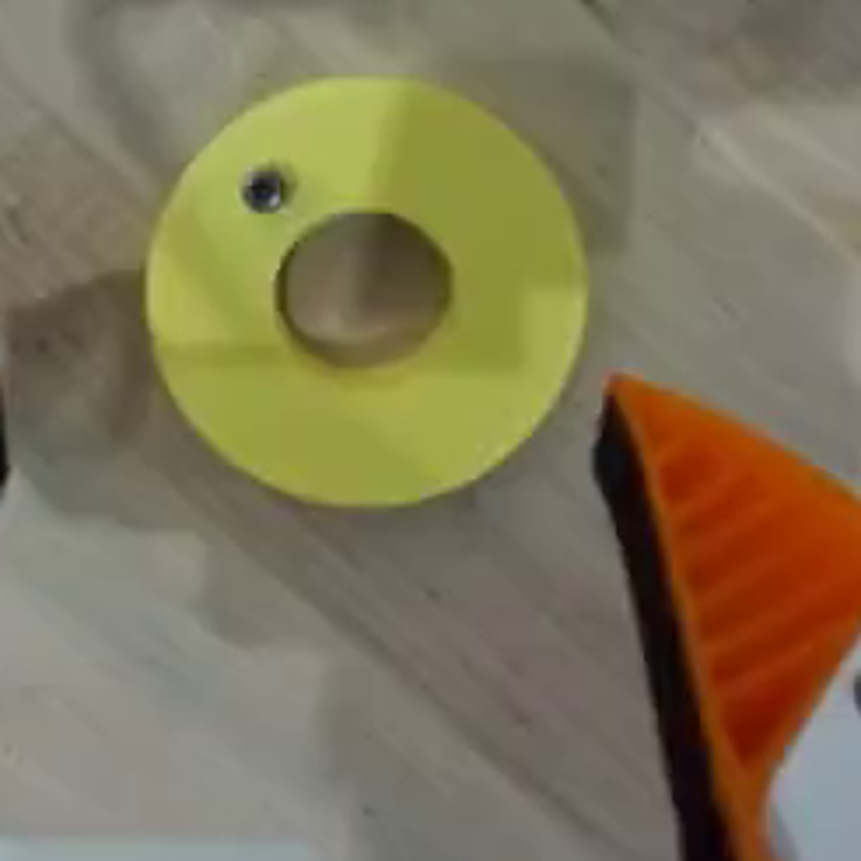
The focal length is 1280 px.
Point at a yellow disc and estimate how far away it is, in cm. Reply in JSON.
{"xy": [379, 435], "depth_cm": 26.7}
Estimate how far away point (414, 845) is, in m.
0.310
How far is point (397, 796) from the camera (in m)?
0.307
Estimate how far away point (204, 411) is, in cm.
26.8
